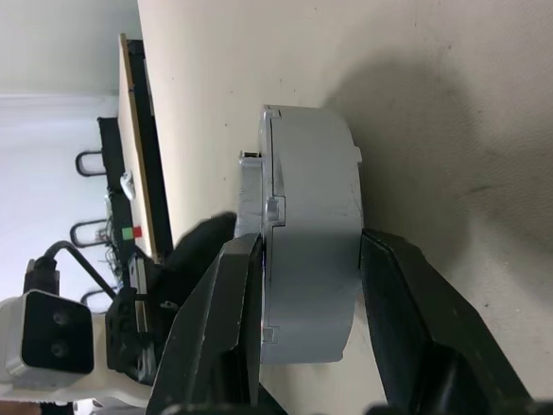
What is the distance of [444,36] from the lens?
0.309 feet

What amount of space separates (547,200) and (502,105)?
0.076 ft

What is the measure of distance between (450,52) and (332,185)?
1.78 inches

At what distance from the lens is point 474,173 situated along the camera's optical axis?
0.093 meters

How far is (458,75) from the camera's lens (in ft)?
0.303

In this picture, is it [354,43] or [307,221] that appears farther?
[354,43]

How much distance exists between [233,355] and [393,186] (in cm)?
7.9

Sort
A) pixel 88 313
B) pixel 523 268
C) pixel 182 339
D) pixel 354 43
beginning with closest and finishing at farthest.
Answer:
pixel 182 339 < pixel 523 268 < pixel 354 43 < pixel 88 313

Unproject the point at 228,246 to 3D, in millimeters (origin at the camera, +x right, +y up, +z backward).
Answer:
(-12, -10, -91)

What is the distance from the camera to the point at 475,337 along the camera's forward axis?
6.2cm

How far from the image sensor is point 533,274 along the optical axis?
0.084 meters

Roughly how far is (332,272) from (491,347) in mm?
40

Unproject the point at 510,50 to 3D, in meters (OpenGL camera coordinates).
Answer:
(0.051, 0.034, -0.080)

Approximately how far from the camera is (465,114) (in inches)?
3.64

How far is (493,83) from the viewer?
0.278 ft

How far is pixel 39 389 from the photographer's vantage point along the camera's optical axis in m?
0.180

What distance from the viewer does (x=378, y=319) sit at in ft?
0.271

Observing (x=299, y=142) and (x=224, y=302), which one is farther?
(x=299, y=142)

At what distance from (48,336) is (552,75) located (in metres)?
0.211

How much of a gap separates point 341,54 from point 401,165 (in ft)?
0.161

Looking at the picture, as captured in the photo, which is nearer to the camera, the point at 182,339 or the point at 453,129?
the point at 182,339

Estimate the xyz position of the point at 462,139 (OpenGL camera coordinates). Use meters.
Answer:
(0.047, 0.017, -0.094)

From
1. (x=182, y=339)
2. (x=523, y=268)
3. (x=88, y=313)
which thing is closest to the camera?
(x=182, y=339)
